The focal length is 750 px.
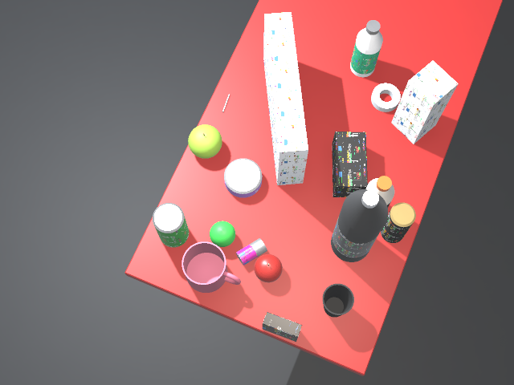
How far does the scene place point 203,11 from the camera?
2.865 metres

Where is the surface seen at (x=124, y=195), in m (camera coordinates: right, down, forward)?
(-0.462, 0.010, 2.622)

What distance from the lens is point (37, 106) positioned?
273.5 cm

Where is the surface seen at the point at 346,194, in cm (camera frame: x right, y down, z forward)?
(19.9, 0.4, 167.1)

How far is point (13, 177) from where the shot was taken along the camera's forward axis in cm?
264.4

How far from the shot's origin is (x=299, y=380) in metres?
2.415

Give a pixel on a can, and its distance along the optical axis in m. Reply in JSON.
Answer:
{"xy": [170, 224], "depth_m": 1.542}

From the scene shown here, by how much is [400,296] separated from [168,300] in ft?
2.541

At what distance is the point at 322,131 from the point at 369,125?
0.110 metres

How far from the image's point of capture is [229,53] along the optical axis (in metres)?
2.806

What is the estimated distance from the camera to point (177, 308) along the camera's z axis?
2492 mm

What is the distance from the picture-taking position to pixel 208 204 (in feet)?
5.528

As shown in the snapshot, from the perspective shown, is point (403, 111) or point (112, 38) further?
point (112, 38)

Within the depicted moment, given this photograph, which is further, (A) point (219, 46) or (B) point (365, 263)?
(A) point (219, 46)

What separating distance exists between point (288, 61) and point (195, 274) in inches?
19.67

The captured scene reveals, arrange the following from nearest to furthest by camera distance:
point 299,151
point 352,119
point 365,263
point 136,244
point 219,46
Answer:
point 299,151 < point 365,263 < point 352,119 < point 136,244 < point 219,46

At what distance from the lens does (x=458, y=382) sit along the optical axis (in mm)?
2414

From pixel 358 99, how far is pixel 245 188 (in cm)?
35.7
